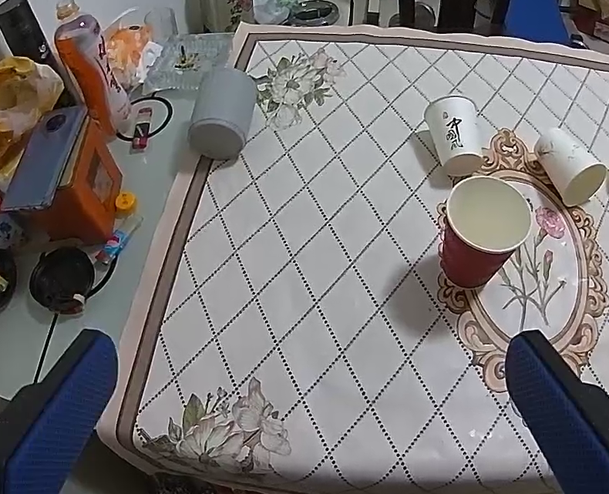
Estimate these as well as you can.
Give the 3D distance separating the orange box at (78, 185) and the red paper cup at (480, 235). No need to be exact.
434mm.
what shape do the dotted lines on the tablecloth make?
They cross to make a grid of diamonds.
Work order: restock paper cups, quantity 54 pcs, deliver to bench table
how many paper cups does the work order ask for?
54 pcs
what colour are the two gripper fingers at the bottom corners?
They're blue with black edges.
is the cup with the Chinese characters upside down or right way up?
It's upside down, with its closed base facing up.
